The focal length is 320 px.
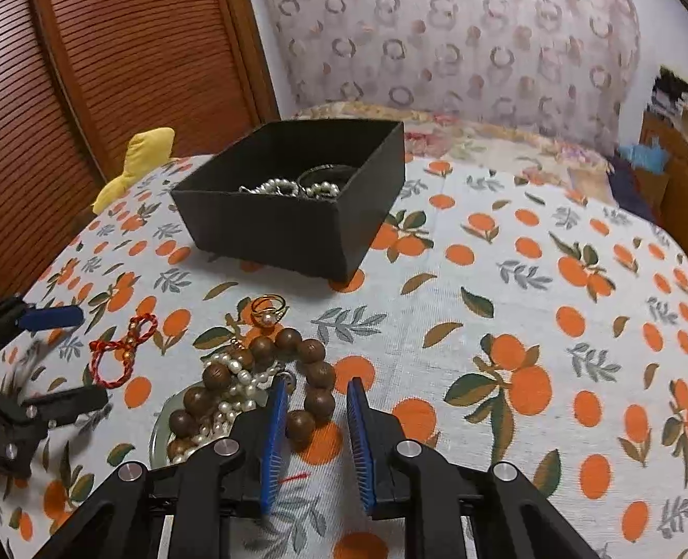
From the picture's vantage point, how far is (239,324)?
17.4 centimetres

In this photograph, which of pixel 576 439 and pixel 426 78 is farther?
pixel 426 78

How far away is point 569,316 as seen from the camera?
15.0 centimetres

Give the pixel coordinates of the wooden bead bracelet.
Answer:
[298, 374]

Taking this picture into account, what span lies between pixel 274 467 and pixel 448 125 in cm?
130.7

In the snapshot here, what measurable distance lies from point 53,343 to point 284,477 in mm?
236

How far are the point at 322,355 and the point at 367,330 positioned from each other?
0.028m

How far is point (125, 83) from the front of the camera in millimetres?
622

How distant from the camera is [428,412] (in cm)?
12.7

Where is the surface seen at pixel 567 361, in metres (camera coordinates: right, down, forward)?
(0.118, 0.039, 0.132)

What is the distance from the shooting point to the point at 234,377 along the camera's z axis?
0.436 feet

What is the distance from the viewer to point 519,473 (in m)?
0.063

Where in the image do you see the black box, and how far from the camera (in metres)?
(298, 204), 0.153 metres

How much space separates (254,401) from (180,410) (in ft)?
0.120

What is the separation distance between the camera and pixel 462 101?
5.385 ft

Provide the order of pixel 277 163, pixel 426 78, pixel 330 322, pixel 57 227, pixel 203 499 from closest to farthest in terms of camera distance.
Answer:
pixel 203 499 → pixel 330 322 → pixel 277 163 → pixel 57 227 → pixel 426 78

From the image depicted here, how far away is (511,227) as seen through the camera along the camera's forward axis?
0.209 m

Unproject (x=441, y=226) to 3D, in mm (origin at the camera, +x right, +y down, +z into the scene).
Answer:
(69, -38, 215)

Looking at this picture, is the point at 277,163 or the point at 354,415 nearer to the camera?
the point at 354,415
